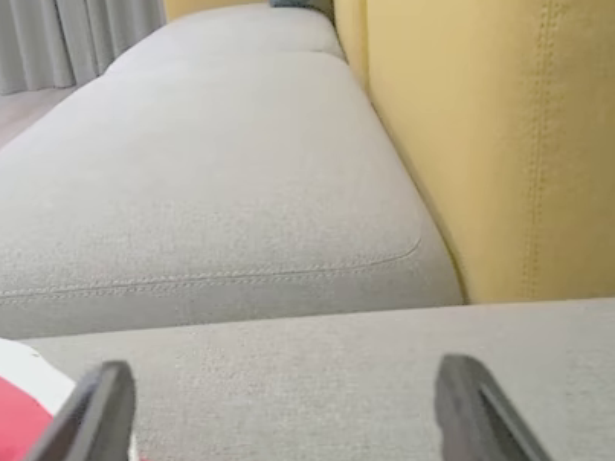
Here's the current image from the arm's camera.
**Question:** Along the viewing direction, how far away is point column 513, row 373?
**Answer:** around 35.4 centimetres

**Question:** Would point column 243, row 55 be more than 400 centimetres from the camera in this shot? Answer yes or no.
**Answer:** no

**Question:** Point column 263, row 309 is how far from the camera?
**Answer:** around 60.3 centimetres

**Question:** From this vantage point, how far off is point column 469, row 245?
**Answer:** around 64.7 centimetres

